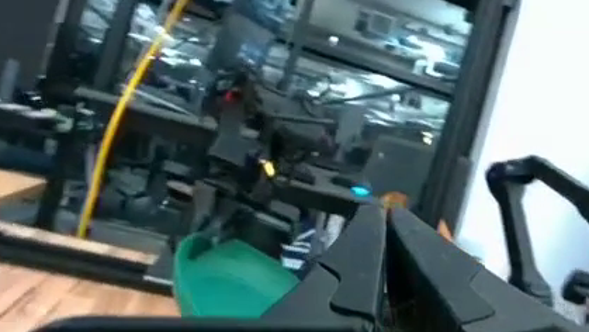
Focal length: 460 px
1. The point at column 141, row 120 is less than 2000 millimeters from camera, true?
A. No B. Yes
B
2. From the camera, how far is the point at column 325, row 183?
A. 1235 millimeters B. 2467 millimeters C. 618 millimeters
A
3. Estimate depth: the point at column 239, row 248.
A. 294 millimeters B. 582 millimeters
B
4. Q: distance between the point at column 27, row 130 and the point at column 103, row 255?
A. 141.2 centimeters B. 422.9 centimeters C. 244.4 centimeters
A
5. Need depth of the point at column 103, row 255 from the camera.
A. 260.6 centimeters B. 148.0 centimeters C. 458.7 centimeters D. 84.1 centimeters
D
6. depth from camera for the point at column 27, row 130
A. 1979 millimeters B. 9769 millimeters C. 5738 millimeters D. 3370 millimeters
A
